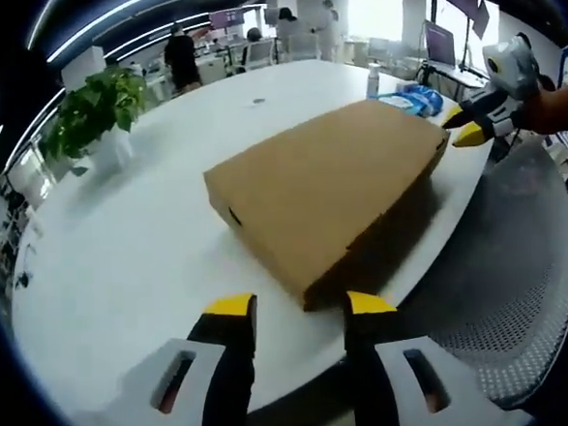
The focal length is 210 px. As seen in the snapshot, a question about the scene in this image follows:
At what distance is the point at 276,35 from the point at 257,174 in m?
4.00

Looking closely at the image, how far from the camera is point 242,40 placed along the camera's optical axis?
2.39 m

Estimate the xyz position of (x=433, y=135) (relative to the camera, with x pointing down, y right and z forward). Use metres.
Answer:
(-0.104, 0.199, 0.207)

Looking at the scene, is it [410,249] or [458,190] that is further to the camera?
[458,190]

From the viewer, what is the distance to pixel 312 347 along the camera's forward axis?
163mm

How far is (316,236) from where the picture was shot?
14.2cm

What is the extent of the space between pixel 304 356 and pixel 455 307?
0.534ft

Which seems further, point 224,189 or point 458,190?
point 458,190

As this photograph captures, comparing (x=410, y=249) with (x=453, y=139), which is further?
(x=453, y=139)

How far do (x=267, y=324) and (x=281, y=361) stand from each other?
0.135 feet

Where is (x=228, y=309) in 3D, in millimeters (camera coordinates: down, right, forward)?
(48, -28, 91)

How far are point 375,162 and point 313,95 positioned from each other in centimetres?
48.5

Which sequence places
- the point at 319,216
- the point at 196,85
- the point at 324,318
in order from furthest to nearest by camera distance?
the point at 196,85, the point at 324,318, the point at 319,216

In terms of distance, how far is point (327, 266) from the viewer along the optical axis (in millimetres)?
128

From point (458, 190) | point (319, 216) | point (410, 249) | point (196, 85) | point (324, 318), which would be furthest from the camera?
point (196, 85)

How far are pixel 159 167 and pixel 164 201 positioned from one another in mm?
139

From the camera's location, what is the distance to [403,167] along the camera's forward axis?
6.90 inches

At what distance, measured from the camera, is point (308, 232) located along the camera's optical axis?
14.5 centimetres

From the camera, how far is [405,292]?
17.9 centimetres

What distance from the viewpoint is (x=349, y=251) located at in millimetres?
136

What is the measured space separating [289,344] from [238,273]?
9.7 centimetres

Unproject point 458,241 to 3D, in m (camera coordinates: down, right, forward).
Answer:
(0.043, 0.235, 0.201)

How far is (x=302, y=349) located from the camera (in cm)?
16.3
